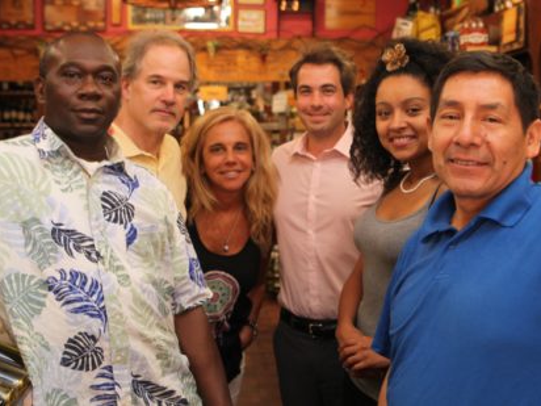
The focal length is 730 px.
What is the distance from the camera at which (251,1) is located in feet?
32.2

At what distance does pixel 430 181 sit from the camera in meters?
2.09

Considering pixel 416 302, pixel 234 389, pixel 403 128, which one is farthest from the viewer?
pixel 234 389

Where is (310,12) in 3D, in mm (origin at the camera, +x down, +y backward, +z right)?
(-2563, -9858, 540)

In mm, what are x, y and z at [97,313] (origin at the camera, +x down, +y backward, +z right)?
(230, -1537, -360)

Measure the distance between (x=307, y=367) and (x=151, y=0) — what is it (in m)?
3.64

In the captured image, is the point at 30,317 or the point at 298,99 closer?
the point at 30,317

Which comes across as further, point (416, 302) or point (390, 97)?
point (390, 97)

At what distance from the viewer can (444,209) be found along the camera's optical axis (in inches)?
61.1

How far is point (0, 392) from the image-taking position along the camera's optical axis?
149 centimetres

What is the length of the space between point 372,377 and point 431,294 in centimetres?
76

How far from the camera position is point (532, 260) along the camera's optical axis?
124 cm

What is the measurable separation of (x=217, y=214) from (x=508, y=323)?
1.55 m

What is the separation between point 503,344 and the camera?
125 cm

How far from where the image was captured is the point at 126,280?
1.59 metres

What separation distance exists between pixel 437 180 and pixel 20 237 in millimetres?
1132

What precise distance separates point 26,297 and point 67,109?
41cm

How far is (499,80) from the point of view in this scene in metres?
1.36

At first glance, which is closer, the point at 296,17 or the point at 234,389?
the point at 234,389

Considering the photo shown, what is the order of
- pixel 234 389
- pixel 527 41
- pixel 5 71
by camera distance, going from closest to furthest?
pixel 234 389 < pixel 527 41 < pixel 5 71

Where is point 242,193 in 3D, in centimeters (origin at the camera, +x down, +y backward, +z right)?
(-3, -271, -10)

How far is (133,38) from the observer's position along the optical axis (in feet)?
8.35

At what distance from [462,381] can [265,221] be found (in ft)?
4.72
